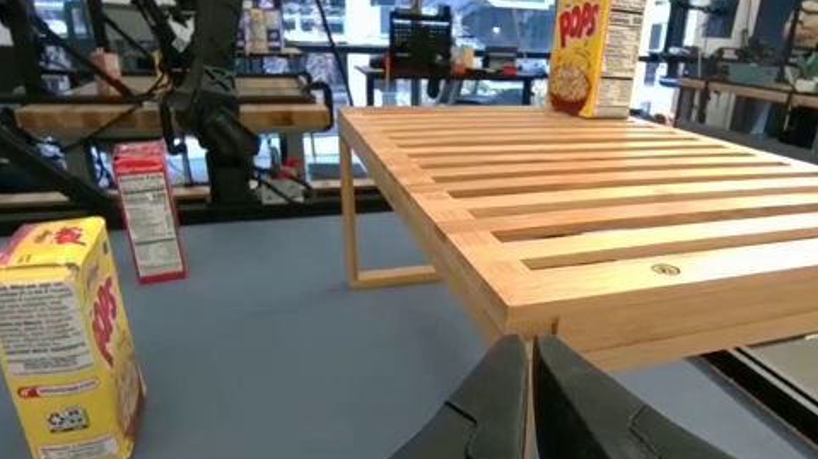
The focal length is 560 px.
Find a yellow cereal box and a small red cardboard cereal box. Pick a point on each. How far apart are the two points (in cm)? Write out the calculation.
Yellow cereal box: pixel (48, 278), depth ≈ 25.9 cm
Small red cardboard cereal box: pixel (146, 198), depth ≈ 50.9 cm
Offset in the image plane ≈ 12.8 cm
Depth offset = 50.9 − 25.9 = 25.0 cm
Total distance = √(offset in the image plane² + depth offset²) = √(12.8² + 25.0²) = 28.1 cm
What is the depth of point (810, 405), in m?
0.374
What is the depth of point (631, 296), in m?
0.147
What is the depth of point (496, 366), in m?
0.089
